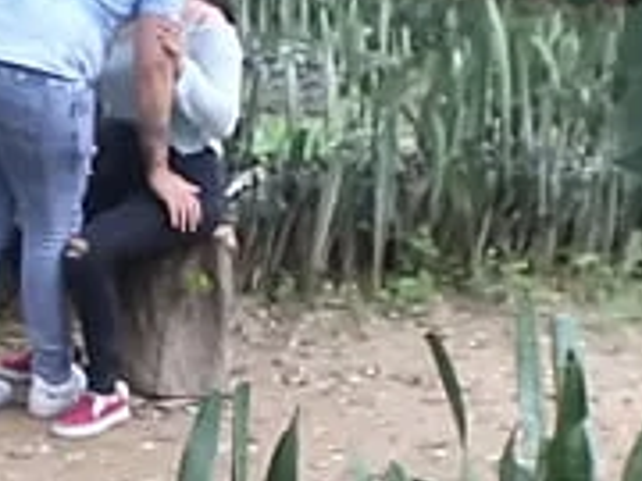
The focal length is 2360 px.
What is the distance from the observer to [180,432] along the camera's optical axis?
4942mm

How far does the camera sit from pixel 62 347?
4.91 m

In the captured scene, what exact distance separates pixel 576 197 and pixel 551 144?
15 cm

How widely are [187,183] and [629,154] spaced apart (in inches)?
175

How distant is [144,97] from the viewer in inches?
185

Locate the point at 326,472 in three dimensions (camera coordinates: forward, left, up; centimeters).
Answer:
(471, -1, -46)

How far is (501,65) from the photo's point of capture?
20.1 ft

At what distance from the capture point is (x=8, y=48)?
4.54m

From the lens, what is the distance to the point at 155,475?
4640 millimetres

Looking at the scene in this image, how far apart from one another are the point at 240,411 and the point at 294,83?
191 inches

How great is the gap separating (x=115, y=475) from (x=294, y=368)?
93 centimetres

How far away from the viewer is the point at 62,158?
4683 millimetres

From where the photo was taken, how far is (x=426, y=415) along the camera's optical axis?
5139 millimetres

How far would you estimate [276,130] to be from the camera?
6.49m

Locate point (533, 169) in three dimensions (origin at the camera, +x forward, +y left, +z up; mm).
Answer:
(6028, -532, 180)

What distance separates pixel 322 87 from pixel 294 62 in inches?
20.2

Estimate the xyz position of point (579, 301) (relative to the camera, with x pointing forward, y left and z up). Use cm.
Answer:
(603, -65, -15)
